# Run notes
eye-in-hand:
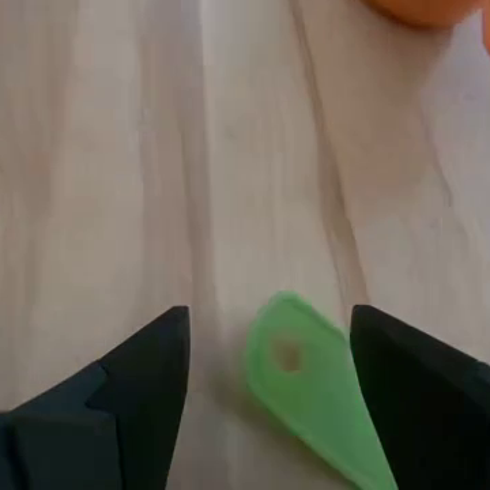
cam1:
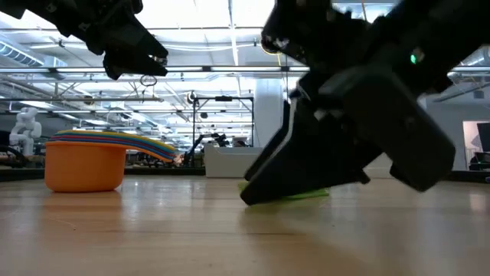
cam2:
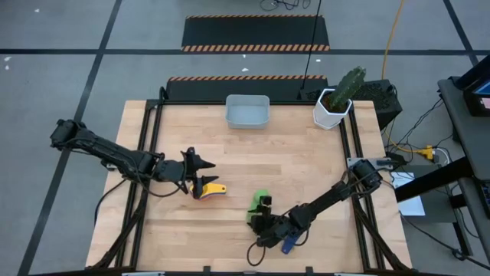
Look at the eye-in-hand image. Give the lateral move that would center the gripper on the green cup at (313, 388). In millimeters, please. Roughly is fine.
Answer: 12 millimeters right
